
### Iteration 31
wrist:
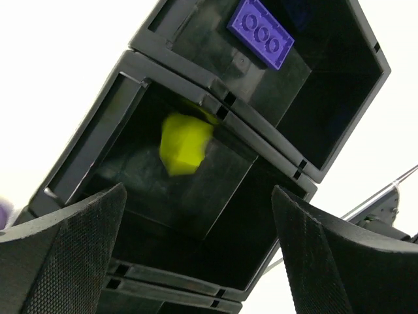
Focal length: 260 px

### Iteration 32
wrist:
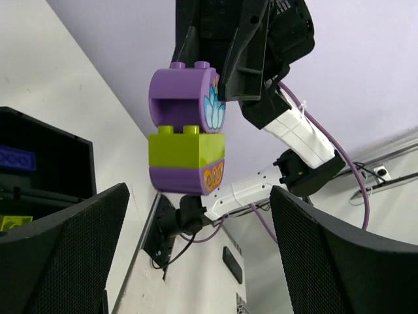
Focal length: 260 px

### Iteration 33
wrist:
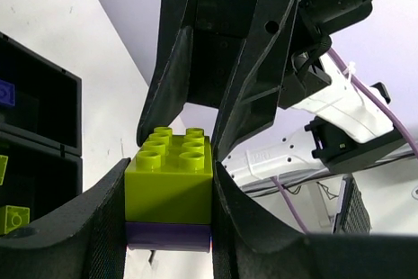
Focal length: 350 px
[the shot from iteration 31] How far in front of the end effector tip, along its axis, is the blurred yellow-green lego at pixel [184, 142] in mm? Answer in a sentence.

Looking down the gripper's axis, the fingertips are behind the blurred yellow-green lego at pixel [184, 142] by 41 millimetres.

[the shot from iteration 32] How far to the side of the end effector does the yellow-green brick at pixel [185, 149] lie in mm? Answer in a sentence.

I need to move sideways to line up with the yellow-green brick at pixel [185, 149], and the move is 6 millimetres left.

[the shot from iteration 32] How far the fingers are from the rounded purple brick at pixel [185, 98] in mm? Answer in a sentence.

The straight-line distance between the gripper tips and the rounded purple brick at pixel [185, 98] is 52 millimetres.

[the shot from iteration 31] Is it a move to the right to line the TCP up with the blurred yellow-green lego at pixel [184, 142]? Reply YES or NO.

NO

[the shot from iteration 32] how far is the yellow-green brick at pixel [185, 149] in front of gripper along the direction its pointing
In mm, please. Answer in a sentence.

Depth-wise, along the approach, the yellow-green brick at pixel [185, 149] lies in front of the fingers by 12 millimetres.

